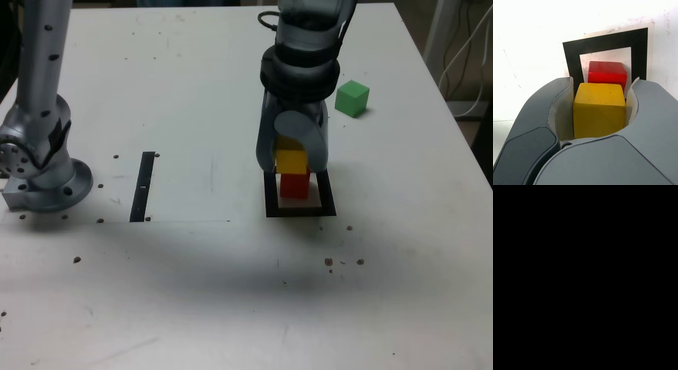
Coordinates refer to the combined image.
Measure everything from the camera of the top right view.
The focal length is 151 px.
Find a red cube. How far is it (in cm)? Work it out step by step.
Location: (607, 72)
Endpoints: (588, 70), (627, 78)
Size in pixels = √((627 − 588)² + (78 − 70)²) = 40 px
True size ≈ 4.1 cm
Depth = focal length × true size ÷ size in pixels = 151 × 4.1 ÷ 40 = 15.5 cm
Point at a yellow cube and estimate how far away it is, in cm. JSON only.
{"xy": [599, 110], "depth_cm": 11.3}
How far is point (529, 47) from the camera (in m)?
0.190
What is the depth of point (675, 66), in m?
0.179
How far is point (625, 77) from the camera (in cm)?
15.3
